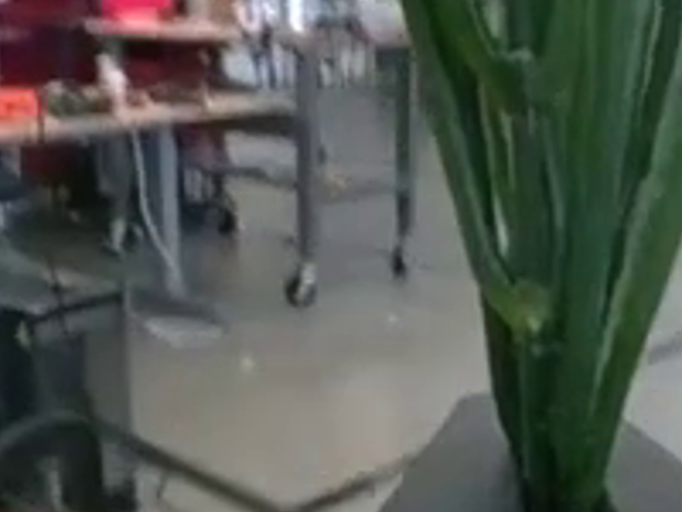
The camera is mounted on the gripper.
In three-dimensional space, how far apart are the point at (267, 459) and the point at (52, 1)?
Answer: 2.23 m
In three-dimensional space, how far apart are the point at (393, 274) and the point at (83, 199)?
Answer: 1.23 m
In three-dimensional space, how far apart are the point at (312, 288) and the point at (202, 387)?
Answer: 0.81 m
